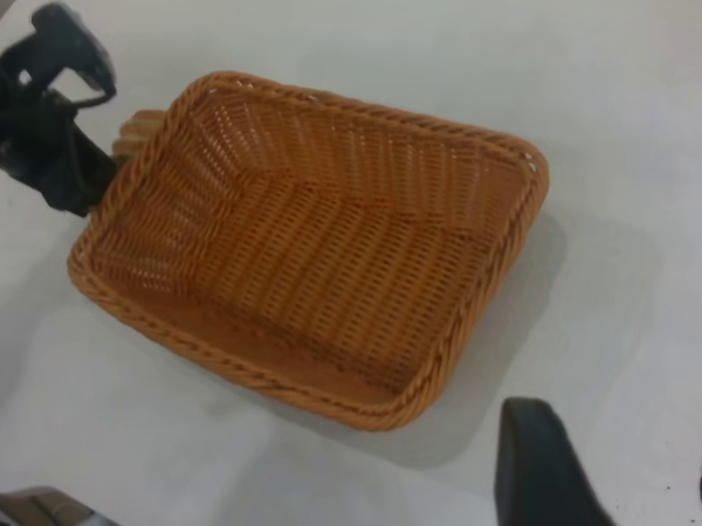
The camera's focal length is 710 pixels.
**Question:** How far away does the basket located at [362, 115] sit from the point where this was shot?
**Answer:** 19.6 inches

**Question:** Check whether the distance from the camera to point [174, 509] exceeds 40 inches.
**Answer:** no

**Question:** So how far away from us is point [156, 312] in this picture?
**Answer:** 18.8 inches

